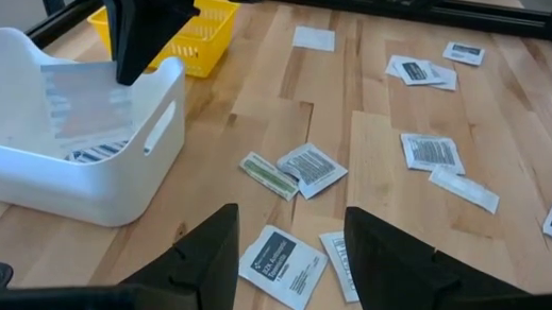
(1) how far away is the spot at x=473, y=91 from the camera in this shot
[cm] Return JSON.
Solution: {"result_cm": 44.4}
(2) Answer this for the image: the spot at x=129, y=110 closer to the camera than the spot at x=464, y=110? Return JSON.
Solution: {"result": true}
(3) Could you estimate how far the spot at x=198, y=283 is from the camera? [cm] Return JSON.
Solution: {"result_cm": 6.0}
